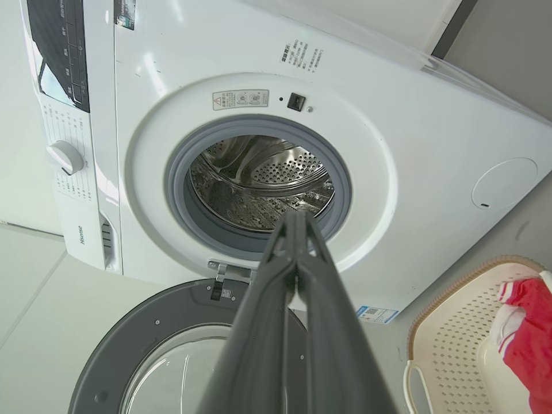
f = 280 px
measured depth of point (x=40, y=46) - 37.6 cm
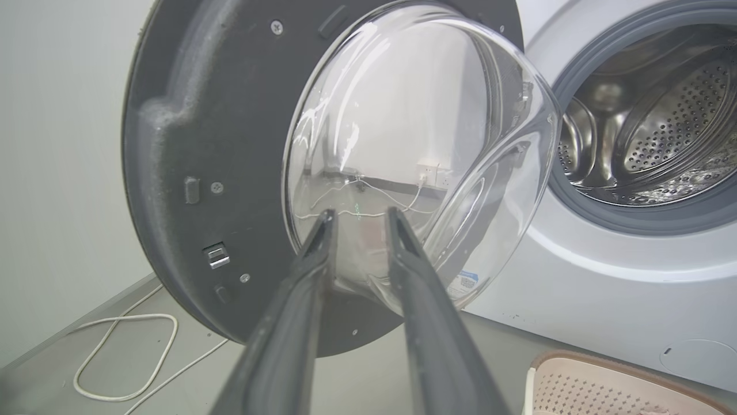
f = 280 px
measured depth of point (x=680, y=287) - 44.5 cm
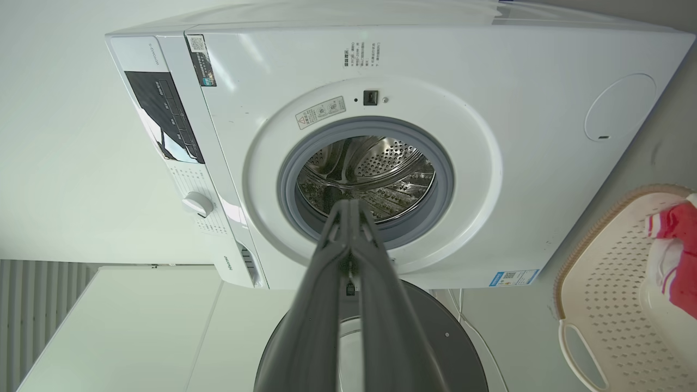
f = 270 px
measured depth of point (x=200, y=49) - 34.8 cm
